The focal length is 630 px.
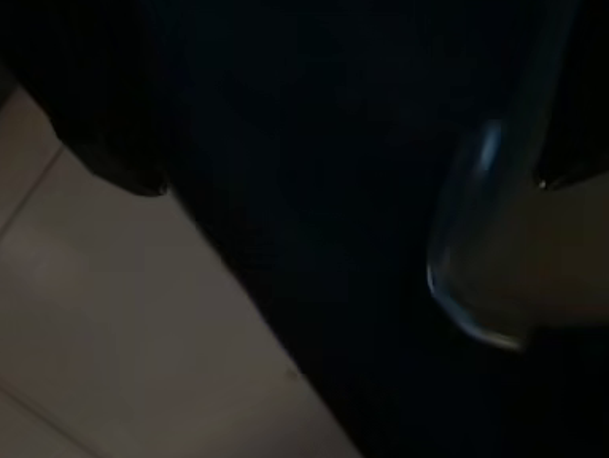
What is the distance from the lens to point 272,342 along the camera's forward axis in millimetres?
604

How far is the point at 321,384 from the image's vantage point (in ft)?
1.937

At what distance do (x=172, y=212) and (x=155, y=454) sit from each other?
0.239 metres

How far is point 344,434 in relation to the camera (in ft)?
1.902

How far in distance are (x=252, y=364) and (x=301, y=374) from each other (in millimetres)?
49

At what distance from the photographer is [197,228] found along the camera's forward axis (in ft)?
2.106

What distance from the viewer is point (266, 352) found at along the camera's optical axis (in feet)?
1.988

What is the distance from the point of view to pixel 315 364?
0.595 m

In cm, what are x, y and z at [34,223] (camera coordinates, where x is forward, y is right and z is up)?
(66.3, -28.6, 0.5)

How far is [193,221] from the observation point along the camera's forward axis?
2.115ft

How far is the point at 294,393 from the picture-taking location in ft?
1.948

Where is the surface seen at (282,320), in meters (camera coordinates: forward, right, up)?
(0.608, -0.022, -0.089)

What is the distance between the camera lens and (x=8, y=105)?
63.8 cm

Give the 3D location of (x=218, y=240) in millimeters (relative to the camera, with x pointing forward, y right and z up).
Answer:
(636, -87, -13)
